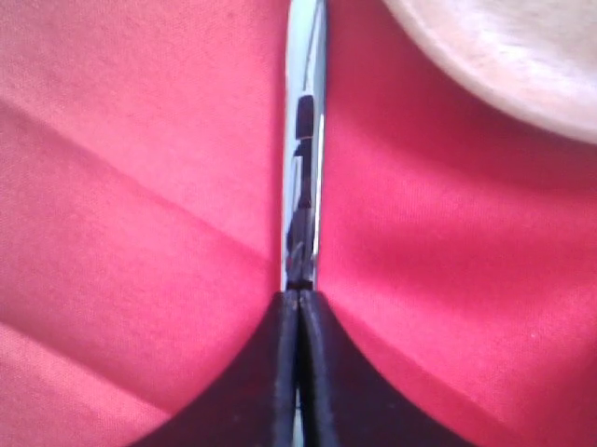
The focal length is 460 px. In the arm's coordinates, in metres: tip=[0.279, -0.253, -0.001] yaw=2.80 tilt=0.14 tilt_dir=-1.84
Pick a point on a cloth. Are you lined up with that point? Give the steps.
Cloth: pixel (142, 106)
Going straight down, the gripper lands at: (302, 312)
Gap right in the image ≈ -0.043 m
Gap up in the image ≈ 0.055 m
Image right, in the arm's axes = (cos(yaw), sin(yaw)) = (cos(2.80), sin(2.80)) = (-0.942, 0.335)
Image up, in the arm's axes = (-sin(yaw), cos(yaw)) = (-0.335, -0.942)
Move = gap right * image right + gap up * image up = -0.043 * (-0.942, 0.335) + 0.055 * (-0.335, -0.942) = (0.022, -0.066) m
Goal = tip + move = (0.279, -0.253) + (0.022, -0.066) = (0.301, -0.319) m
Length of the move = sqrt(0.022^2 + (-0.066)^2) = 0.070 m
Lined up (within 0.02 m)? 0.070 >= 0.02, so no
